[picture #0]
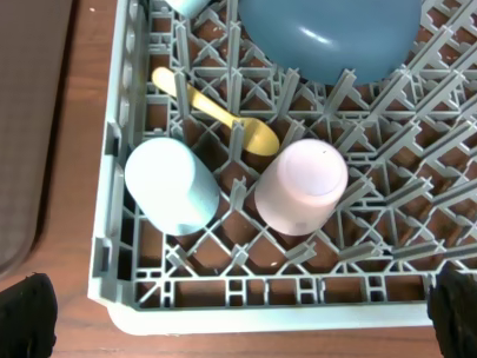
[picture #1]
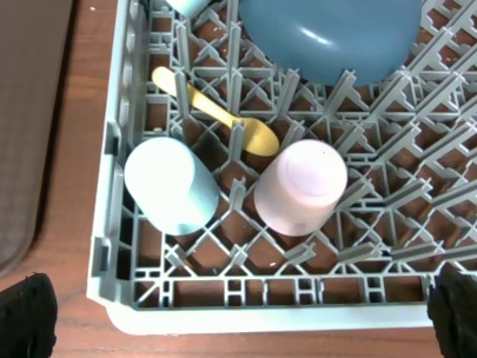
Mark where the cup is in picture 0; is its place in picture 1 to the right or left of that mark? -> Left
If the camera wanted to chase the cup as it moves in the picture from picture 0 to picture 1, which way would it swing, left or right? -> Left
